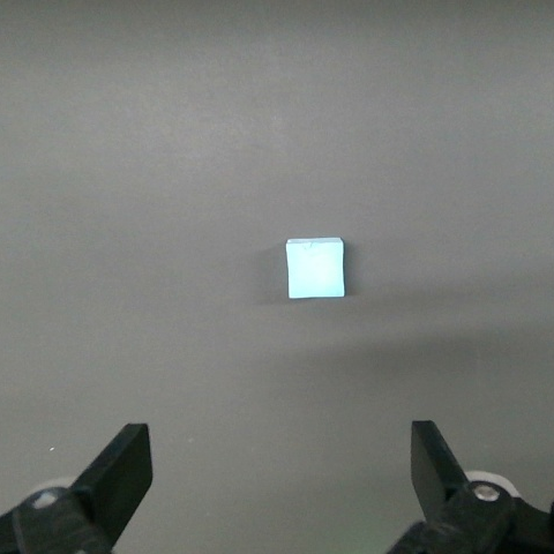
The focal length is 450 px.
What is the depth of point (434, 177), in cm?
51.7
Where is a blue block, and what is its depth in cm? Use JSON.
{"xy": [313, 259], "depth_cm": 48.3}
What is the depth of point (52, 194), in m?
0.524
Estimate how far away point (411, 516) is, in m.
0.604
